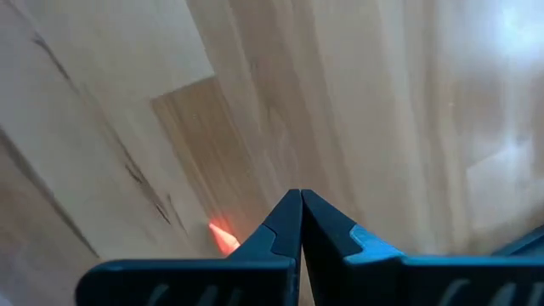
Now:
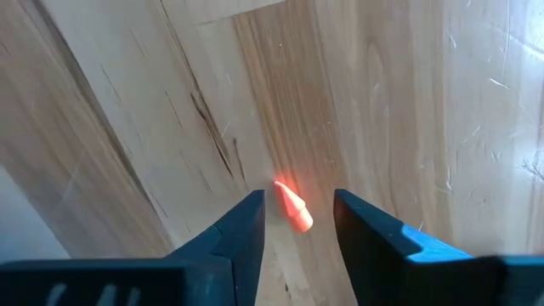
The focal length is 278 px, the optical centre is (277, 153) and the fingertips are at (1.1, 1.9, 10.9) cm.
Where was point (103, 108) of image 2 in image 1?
[46, 183]
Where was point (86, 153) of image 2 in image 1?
[34, 223]
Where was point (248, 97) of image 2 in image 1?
[174, 159]
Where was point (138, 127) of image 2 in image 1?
[80, 195]
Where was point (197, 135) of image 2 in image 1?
[135, 196]
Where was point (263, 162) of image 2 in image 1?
[197, 210]
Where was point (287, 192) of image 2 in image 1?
[218, 232]
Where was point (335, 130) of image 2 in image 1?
[254, 176]
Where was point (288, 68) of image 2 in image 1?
[204, 132]
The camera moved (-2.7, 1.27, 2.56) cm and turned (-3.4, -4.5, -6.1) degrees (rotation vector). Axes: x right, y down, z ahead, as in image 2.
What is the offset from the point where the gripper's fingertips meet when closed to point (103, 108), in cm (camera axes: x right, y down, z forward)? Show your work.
Same point in image 1: (46, 183)
Lens distortion: small
Without the rotation = (46, 183) rotated by (3.4, 4.5, 6.1) degrees = (80, 143)
Disparity in y = 143 − 108 = 35 px
Pixels from centre = 143 − 153 = -10 px
Depth = (focal length × move down − pixels from centre × move ahead) ÷ disparity = (278 × 1.27 − (-10) × 2.56) ÷ 35 = (353.06 − (-25.6)) ÷ 35 = 378.66 ÷ 35 = 10.8 cm
Right of the camera = (x − centre x) × depth ÷ focal length = (103 − 277) × 10.8 ÷ 278 = -6.8 cm
Down from the camera = (y − centre y) × depth ÷ focal length = (108 − 153) × 10.8 ÷ 278 = -1.7 cm
From the fingertips = (right, down, depth) − fingertips = (-6.8, -1.7, 10.8) − (1.1, 1.9, 10.9) = (-7.9, -3.6, -0.1) cm
Would the fingertips close on that exact spot? no
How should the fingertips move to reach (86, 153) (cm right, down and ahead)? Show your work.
Same point in image 1: (34, 223)
Lens distortion: small
Without the rotation = (34, 223) rotated by (3.4, 4.5, 6.1) degrees = (68, 179)
Disparity in y = 179 − 153 = 26 px
Pixels from centre = 179 − 153 = 26 px
Depth = (focal length × move down − pixels from centre × move ahead) ÷ disparity = (278 × 1.27 − 26 × 2.56) ÷ 26 = (353.06 − 66.56) ÷ 26 = 286.5 ÷ 26 = 11.0 cm
Right of the camera = (x − centre x) × depth ÷ focal length = (86 − 277) × 11.0 ÷ 278 = -7.6 cm
Down from the camera = (y − centre y) × depth ÷ focal length = (153 − 153) × 11.0 ÷ 278 = 0.0 cm
From the fingertips = (right, down, depth) − fingertips = (-7.6, 0.0, 11.0) − (1.1, 1.9, 10.9) = (-8.7, -1.9, 0.1) cm
Would the fingertips close on that exact spot? no
